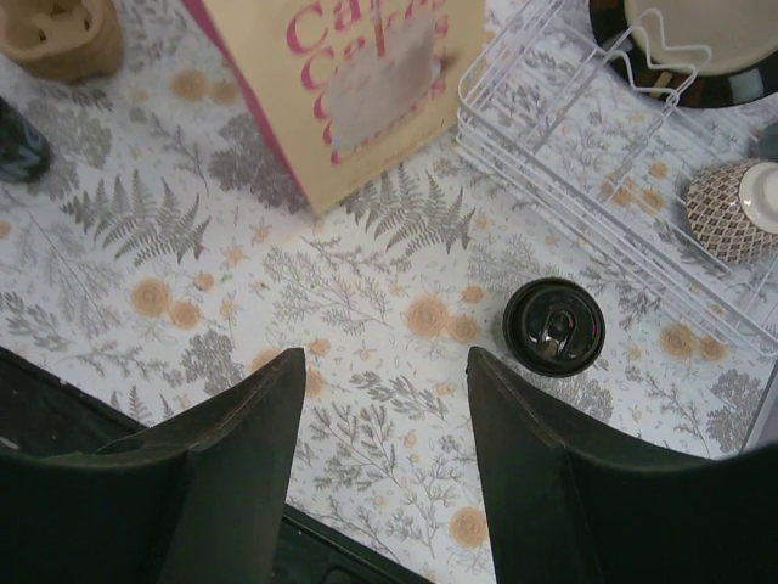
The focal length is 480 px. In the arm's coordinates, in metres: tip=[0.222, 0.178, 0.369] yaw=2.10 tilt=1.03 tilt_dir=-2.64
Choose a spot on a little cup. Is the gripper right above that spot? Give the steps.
Little cup: at (556, 326)
Spot straight below the gripper: (372, 367)
Gap right in the picture: about 0.156 m
Gap up in the picture: about 0.035 m
Picture right, in the arm's axes = (cos(yaw), sin(yaw)) = (cos(2.10), sin(2.10)) = (-0.505, 0.863)
Picture up, in the arm's axes = (-sin(yaw), cos(yaw)) = (-0.863, -0.505)
Move = gap right * picture right + gap up * picture up = 0.156 * (-0.505, 0.863) + 0.035 * (-0.863, -0.505) = (-0.109, 0.117) m
New position = tip + move = (0.222, 0.178) + (-0.109, 0.117) = (0.113, 0.295) m
Length of the move = sqrt((-0.109)^2 + 0.117^2) = 0.160 m
Lined up (within 0.02 m)? 0.160 >= 0.02, so no
